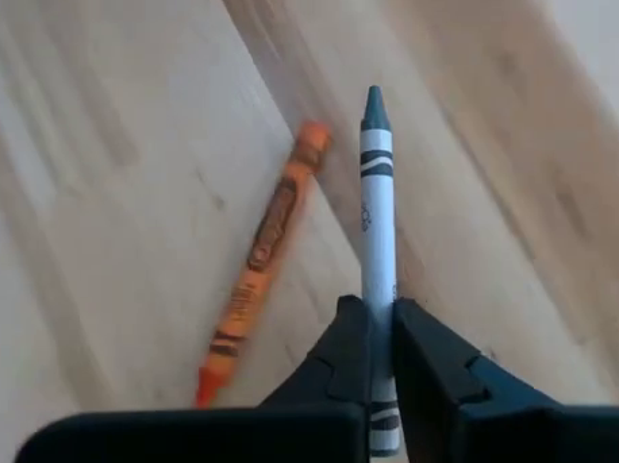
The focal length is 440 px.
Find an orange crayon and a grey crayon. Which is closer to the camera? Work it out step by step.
Orange crayon: at (261, 257), depth ≈ 12.7 cm
Grey crayon: at (377, 203), depth ≈ 10.4 cm
Comparison: 10.4 < 12.7
Closer: grey crayon
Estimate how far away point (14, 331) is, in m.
0.136
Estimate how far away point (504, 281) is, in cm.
12.4
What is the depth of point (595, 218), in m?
0.124
